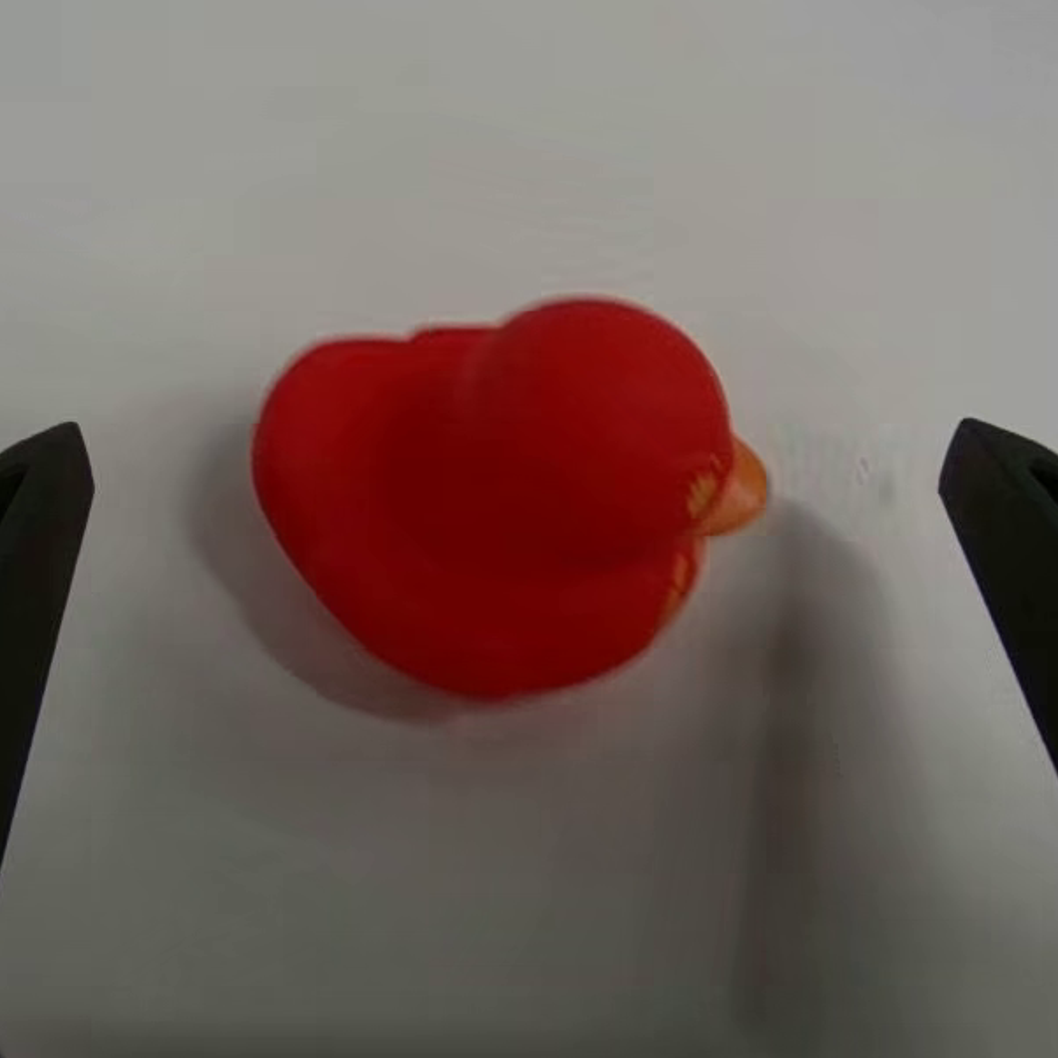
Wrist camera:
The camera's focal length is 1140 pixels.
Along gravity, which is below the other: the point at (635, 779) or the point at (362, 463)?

the point at (635, 779)

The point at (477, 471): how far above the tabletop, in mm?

about 30 millimeters

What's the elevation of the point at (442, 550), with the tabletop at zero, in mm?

about 22 millimeters

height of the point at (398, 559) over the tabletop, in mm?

about 20 millimeters

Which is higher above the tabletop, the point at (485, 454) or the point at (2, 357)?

the point at (485, 454)

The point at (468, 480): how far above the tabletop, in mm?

about 29 millimeters

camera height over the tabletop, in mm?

about 125 millimeters

